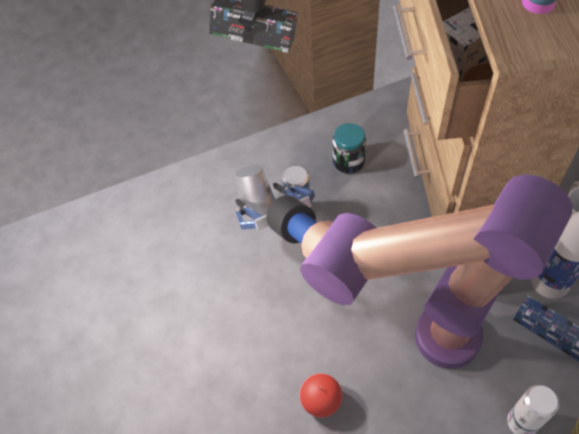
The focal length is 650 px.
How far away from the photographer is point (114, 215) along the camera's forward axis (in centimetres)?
140.1

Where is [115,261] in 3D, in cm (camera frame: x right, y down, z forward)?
(-35.4, 9.1, 133.9)

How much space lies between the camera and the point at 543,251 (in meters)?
0.78

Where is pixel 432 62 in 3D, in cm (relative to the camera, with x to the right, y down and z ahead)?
(22.4, -24.1, 99.5)

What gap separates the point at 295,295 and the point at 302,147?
14.68 inches

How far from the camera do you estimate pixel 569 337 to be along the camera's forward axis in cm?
114.1

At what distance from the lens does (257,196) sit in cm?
120.4

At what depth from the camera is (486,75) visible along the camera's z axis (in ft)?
3.54

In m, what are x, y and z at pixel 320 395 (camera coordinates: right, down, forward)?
(0.052, 0.304, 1.094)

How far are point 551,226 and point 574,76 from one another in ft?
0.80

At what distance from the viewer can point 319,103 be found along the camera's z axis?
2.53 m

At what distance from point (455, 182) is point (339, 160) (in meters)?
0.33

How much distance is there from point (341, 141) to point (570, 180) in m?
0.51

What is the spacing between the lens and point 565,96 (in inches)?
36.23

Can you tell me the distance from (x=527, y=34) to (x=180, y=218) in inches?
31.19

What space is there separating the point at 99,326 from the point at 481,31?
87.2 cm

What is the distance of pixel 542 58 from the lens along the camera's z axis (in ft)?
2.89

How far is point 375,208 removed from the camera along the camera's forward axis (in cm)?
137.2
